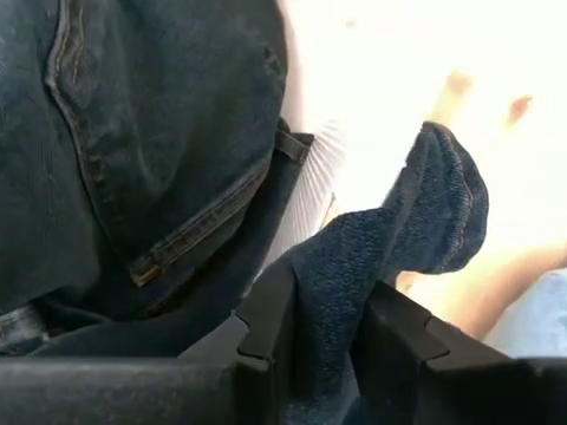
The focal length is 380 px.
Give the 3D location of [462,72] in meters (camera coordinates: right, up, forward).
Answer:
(0.135, 0.105, 0.287)

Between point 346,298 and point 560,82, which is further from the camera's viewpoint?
point 560,82

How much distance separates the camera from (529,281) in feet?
0.983

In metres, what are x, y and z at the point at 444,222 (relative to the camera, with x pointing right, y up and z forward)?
(0.045, -0.003, 0.106)

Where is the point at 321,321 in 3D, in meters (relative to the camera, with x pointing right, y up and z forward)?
(0.009, -0.025, 0.087)

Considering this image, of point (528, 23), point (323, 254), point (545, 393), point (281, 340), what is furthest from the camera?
point (528, 23)

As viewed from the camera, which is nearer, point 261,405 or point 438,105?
point 261,405

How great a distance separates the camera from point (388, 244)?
0.285ft

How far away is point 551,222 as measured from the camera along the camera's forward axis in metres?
0.291

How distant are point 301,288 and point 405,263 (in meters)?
0.033

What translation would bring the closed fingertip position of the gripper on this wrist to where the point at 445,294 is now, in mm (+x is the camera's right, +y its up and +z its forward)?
(123, -47, 203)

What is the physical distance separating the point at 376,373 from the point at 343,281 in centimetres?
2.0

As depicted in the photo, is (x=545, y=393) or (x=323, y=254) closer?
(x=545, y=393)

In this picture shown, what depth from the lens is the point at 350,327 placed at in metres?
0.086

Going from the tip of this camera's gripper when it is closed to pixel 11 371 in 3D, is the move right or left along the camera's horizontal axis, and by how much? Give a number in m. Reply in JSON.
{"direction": "left", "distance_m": 0.036}

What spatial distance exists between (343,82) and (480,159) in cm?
12.2

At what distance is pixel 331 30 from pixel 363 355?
27.7cm

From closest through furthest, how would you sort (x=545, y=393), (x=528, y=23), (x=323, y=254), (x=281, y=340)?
(x=545, y=393), (x=281, y=340), (x=323, y=254), (x=528, y=23)

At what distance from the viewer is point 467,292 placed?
0.309 metres

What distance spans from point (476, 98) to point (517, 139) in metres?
0.044

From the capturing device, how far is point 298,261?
94 millimetres

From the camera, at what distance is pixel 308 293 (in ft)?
0.290

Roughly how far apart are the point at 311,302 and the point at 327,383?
0.019 metres

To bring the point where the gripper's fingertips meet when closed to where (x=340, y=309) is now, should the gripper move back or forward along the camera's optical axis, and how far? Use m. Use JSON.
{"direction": "back", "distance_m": 0.024}

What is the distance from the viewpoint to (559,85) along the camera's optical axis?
277 millimetres

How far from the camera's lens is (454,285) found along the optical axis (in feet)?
1.016

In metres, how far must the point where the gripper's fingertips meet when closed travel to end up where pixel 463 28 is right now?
0.264
